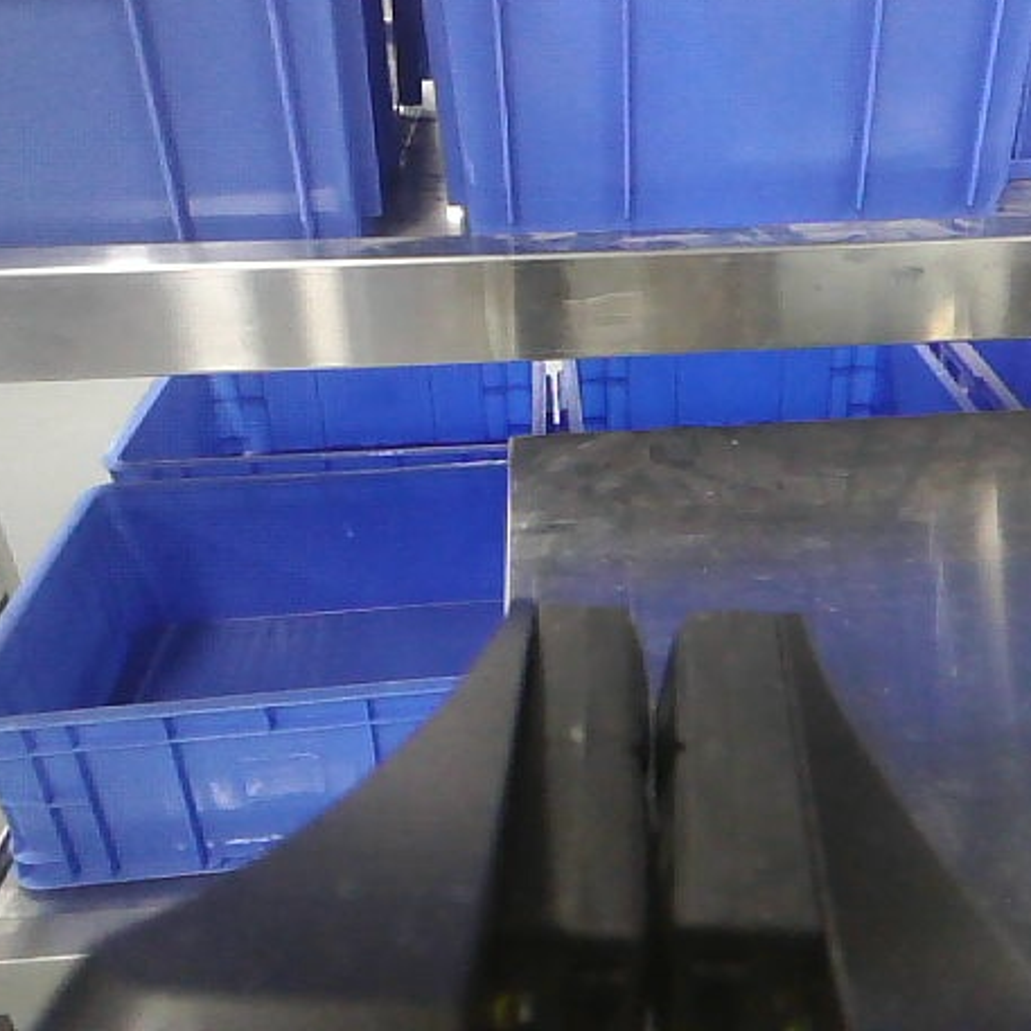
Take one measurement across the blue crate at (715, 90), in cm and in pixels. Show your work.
True size ≈ 31.8 cm
Edge pixels: (438, 90), (1020, 90)
Size in the image = 1020 − 438 = 582 px
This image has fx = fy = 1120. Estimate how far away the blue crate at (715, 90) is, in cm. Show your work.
Distance = focal length × true size / size in the image = 1120 × 31.8 / 582 = 61.2 cm
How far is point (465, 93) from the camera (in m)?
0.594
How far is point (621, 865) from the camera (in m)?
0.083
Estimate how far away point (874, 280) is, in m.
0.590
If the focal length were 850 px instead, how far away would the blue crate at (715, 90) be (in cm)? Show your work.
Distance = focal length × true size / size in the image = 850 × 31.8 / 582 = 46.4 cm
